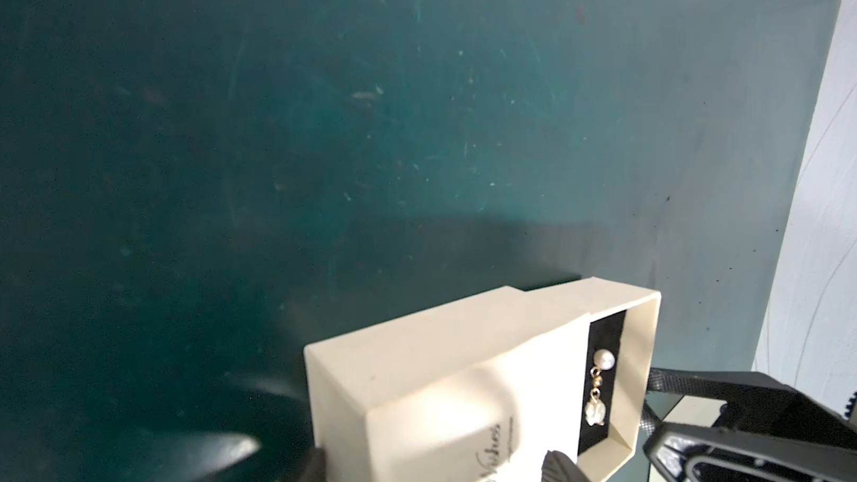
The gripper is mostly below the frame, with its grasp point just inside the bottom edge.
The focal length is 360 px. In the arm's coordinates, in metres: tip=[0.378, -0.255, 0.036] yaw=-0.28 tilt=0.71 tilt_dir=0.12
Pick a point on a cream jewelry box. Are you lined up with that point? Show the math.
Cream jewelry box: pixel (426, 383)
Where the gripper would land if lowered vertically: (436, 472)
Gap right in the picture ≈ -0.008 m
Gap up in the picture ≈ 0.031 m
Picture right, in the arm's axes = (cos(yaw), sin(yaw)) = (cos(-0.28), sin(-0.28)) = (0.961, -0.276)
Picture up, in the arm's axes = (-sin(yaw), cos(yaw)) = (0.276, 0.961)
Move = gap right · picture right + gap up · picture up = -0.008 · (0.961, -0.276) + 0.031 · (0.276, 0.961) = (0.001, 0.032) m
Goal = tip + move = (0.378, -0.255) + (0.001, 0.032) = (0.379, -0.223) m
Distance to move = √(0.001² + 0.032²) = 0.032 m
Lined up (within 0.02 m)? 0.032 ≥ 0.02, so no
